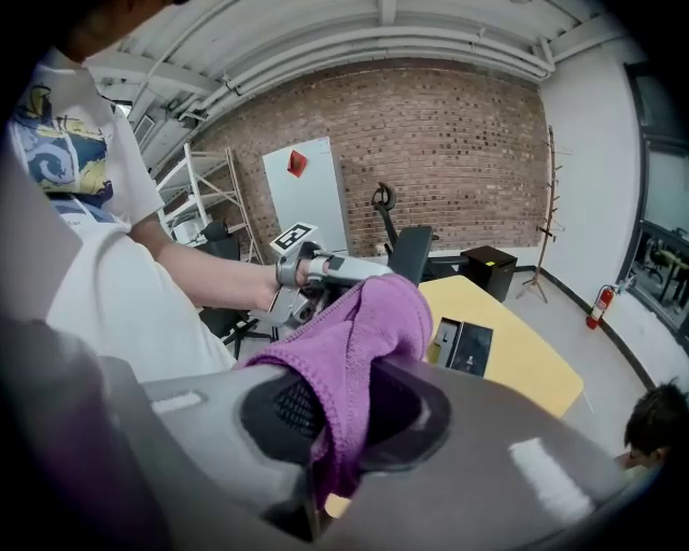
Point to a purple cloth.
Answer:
(361, 322)

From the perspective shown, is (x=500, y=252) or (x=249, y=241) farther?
(x=249, y=241)

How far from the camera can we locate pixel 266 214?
1757mm

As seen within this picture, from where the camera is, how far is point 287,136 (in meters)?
1.308

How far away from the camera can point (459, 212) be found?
4.750 feet

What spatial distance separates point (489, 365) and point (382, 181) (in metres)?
1.622

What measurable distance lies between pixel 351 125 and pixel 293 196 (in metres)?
0.959

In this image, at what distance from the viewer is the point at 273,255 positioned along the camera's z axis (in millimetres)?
2020

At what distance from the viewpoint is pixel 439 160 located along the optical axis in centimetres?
125.4

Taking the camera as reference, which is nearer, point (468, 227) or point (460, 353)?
point (460, 353)

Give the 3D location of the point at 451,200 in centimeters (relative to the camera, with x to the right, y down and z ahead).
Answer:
(104.8, -75.6, 140.9)

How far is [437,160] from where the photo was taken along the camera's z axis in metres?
1.259

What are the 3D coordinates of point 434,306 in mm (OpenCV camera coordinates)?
(277, 100, 484)

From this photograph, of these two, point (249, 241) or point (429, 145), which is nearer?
point (429, 145)

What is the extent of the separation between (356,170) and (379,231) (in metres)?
0.666

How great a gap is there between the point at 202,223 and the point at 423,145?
2.455 m

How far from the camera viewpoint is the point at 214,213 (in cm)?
177.6

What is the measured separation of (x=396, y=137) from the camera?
1.220m
